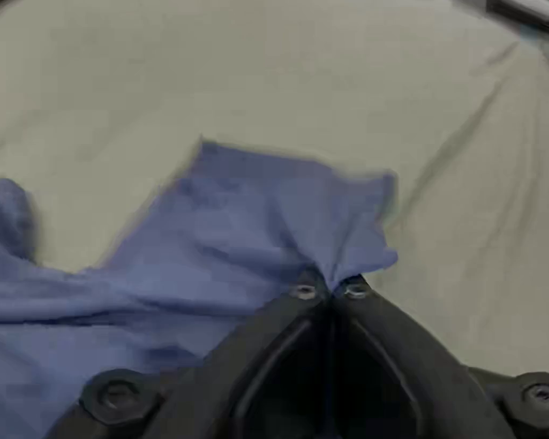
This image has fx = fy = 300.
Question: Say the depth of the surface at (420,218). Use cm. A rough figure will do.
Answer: 22 centimeters

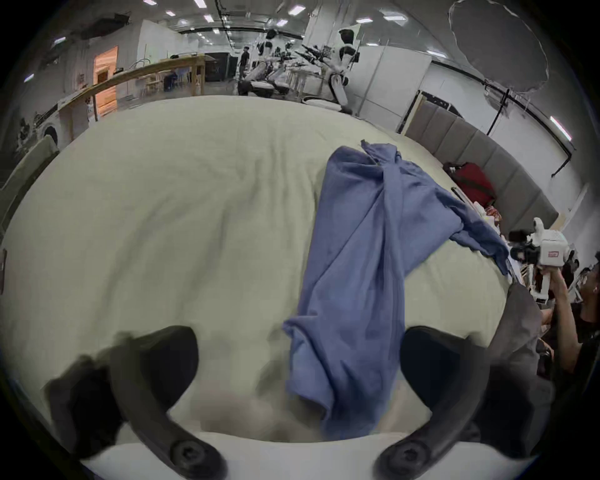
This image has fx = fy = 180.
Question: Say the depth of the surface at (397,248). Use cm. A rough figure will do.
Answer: 17 centimeters

